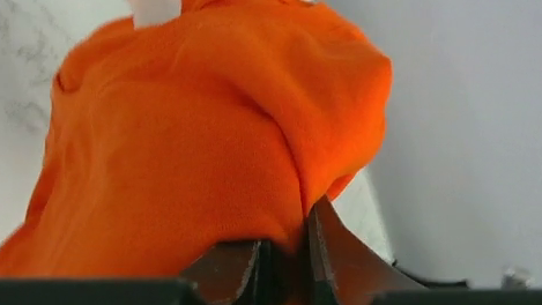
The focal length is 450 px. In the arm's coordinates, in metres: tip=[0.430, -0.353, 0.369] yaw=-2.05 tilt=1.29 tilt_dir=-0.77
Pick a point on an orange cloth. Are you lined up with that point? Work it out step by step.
Orange cloth: pixel (203, 126)
Spot straight below the gripper: (17, 245)
Error right in the image ≈ -0.040 m (measured in the arm's xy plane; from this camera angle, the point appears right of the landing spot)
Error up in the image ≈ 0.014 m
Image right, in the arm's axes = (cos(yaw), sin(yaw)) = (cos(-2.05), sin(-2.05)) = (-0.461, -0.887)
Image up, in the arm's axes = (-sin(yaw), cos(yaw)) = (0.887, -0.461)
Move = error right × image right + error up × image up = -0.040 × (-0.461, -0.887) + 0.014 × (0.887, -0.461) = (0.031, 0.029) m
Goal = tip + move = (0.430, -0.353) + (0.031, 0.029) = (0.461, -0.324) m
Distance to move = √(0.031² + 0.029²) = 0.042 m
Lined up (within 0.02 m)? 0.042 ≥ 0.02, so no
